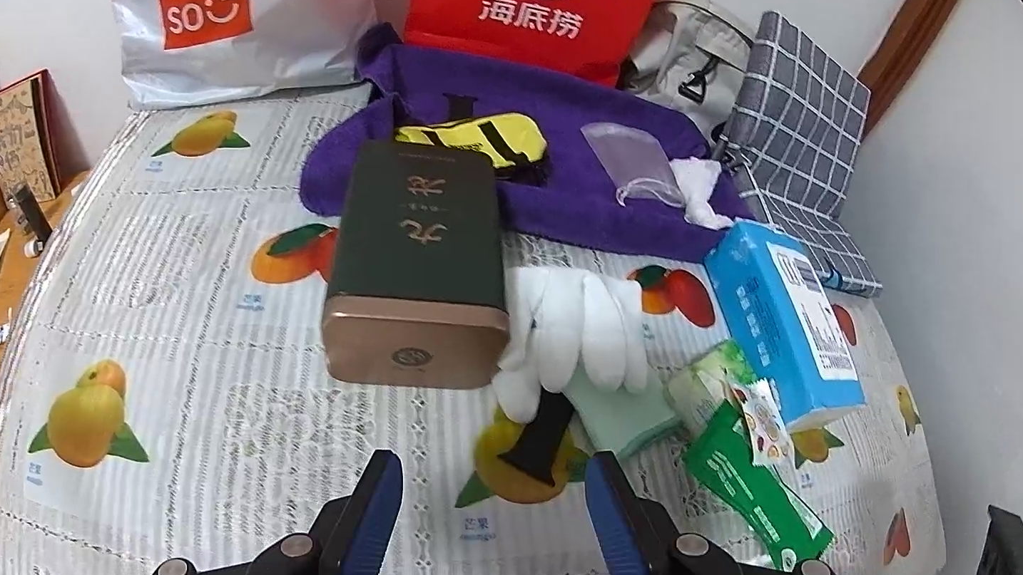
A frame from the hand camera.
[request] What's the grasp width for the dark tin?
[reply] around 0.075m
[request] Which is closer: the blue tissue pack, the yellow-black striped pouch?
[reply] the blue tissue pack
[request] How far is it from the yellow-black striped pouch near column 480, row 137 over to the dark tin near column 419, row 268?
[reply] around 0.181m
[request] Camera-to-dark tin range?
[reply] around 0.182m
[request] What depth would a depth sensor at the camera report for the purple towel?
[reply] around 0.276m
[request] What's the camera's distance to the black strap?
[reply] around 0.228m
